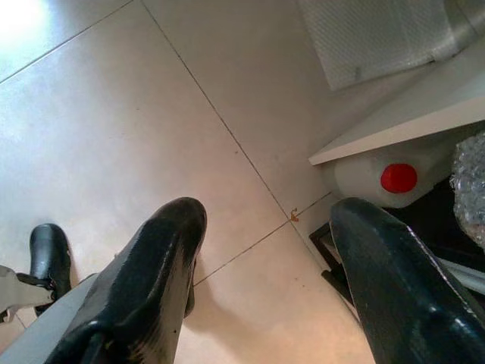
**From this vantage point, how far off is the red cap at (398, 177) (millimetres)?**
~475 mm

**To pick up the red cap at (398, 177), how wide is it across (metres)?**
~0.055 m

